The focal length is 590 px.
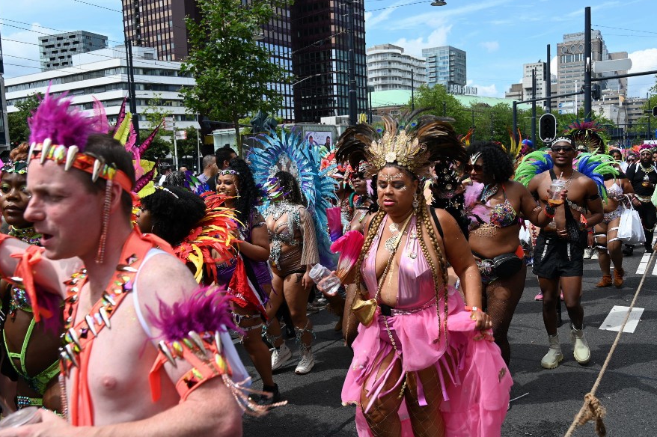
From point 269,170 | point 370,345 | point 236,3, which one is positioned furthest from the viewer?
point 236,3

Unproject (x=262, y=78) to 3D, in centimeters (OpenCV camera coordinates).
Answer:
(-190, -400, 1696)

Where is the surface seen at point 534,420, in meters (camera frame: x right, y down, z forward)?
(1.58, 1.55, 4.47)

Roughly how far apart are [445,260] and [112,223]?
2.18 metres

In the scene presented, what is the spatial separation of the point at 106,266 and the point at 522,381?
4.56 meters

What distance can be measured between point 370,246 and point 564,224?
2.98 m

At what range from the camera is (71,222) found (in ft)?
5.11

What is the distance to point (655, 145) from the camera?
61.5 ft

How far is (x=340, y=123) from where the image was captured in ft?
132

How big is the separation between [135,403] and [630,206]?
31.8 feet

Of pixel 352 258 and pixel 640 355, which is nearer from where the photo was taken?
pixel 352 258

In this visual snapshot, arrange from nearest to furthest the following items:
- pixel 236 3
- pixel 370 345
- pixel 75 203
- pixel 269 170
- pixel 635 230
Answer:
1. pixel 75 203
2. pixel 370 345
3. pixel 269 170
4. pixel 635 230
5. pixel 236 3

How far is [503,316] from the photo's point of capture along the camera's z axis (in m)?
4.72

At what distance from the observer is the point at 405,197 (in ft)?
11.2

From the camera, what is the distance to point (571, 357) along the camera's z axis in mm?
5896

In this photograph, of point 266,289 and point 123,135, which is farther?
point 266,289

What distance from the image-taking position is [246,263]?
16.5ft

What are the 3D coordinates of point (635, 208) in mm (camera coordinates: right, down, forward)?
(6356, -209, 12071)

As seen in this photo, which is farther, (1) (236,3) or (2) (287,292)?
(1) (236,3)

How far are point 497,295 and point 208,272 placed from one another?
7.64ft

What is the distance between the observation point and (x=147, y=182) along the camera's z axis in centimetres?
337

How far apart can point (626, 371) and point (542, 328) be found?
152 cm

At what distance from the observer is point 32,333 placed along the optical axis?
3005 mm
